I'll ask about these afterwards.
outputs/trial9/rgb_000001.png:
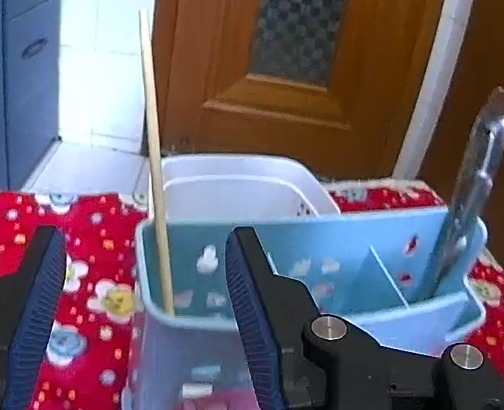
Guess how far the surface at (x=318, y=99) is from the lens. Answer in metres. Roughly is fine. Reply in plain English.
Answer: Roughly 1.5 m from the viewpoint.
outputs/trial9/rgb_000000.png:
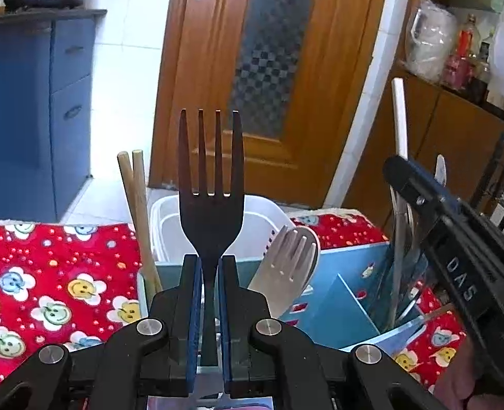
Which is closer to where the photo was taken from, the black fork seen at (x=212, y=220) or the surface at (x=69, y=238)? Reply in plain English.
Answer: The black fork seen at (x=212, y=220) is nearer.
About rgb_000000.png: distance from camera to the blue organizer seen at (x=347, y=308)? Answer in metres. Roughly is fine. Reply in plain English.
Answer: Maybe 0.2 m.
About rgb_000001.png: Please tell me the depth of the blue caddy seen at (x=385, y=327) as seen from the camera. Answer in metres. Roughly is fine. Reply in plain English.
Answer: Around 0.2 m.
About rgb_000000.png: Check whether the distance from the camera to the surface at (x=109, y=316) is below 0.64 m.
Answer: Yes.
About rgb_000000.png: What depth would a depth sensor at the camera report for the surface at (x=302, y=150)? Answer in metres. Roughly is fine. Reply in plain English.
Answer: Approximately 1.4 m.
